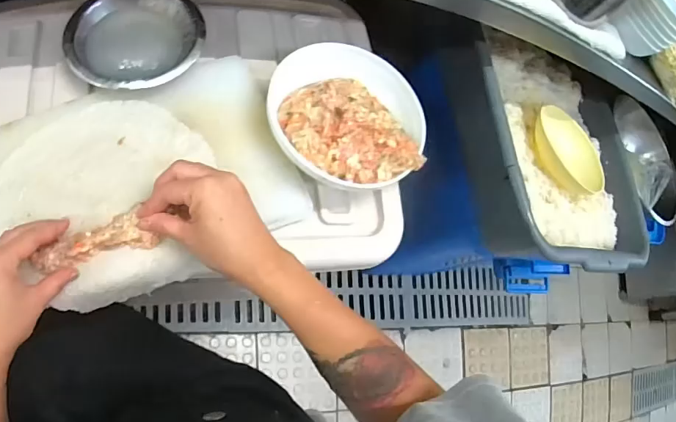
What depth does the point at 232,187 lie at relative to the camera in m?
0.364

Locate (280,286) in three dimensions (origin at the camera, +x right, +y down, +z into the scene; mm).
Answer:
(-47, 61, 361)

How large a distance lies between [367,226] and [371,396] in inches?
7.95

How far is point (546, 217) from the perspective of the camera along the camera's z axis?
639 mm

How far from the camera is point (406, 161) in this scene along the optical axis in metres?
0.460

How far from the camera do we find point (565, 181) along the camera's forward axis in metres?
0.640

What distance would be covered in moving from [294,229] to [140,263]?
163 millimetres

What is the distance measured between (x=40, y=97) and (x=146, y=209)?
21.0 centimetres

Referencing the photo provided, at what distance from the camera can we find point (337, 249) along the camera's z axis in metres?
0.487

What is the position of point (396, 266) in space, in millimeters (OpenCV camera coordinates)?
(166, 151, 1276)

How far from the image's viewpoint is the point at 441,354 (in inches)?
50.29

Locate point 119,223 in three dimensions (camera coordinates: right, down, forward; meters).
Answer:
(-0.198, 0.007, 0.381)

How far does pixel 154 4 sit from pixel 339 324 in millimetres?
409

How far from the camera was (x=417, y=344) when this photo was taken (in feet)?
4.113

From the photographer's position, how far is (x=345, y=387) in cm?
36.4

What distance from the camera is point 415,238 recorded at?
1.325m
